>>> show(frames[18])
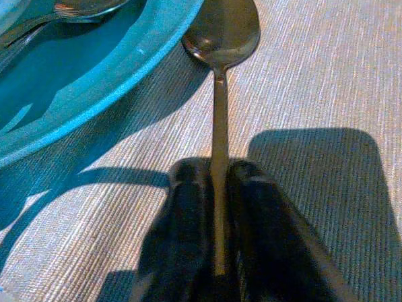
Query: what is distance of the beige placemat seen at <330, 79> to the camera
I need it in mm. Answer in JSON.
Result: {"answer_mm": 127}
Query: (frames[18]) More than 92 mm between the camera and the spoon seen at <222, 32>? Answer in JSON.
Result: {"answer": true}
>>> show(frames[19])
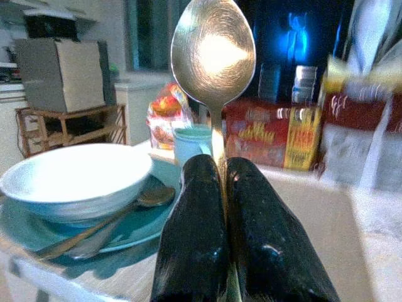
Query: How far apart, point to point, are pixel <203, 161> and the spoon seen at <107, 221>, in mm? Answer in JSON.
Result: {"answer_mm": 210}
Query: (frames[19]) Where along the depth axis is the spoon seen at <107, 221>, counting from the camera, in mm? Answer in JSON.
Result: {"answer_mm": 260}
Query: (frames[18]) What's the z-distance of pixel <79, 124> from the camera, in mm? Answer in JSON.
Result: {"answer_mm": 74}
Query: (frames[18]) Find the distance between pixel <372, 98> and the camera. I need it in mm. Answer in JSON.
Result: {"answer_mm": 121}
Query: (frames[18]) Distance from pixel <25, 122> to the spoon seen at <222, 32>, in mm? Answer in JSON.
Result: {"answer_mm": 95}
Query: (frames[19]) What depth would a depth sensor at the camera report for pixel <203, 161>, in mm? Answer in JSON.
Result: {"answer_mm": 89}
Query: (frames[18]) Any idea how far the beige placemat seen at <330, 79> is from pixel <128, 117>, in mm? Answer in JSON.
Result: {"answer_mm": 94}
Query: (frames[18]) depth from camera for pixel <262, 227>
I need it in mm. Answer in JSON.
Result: {"answer_mm": 64}
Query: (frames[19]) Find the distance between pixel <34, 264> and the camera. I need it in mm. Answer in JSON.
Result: {"answer_mm": 247}
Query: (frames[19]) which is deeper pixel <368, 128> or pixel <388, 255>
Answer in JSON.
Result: {"answer": "pixel <368, 128>"}
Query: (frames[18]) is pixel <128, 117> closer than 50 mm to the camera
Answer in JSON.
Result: {"answer": false}
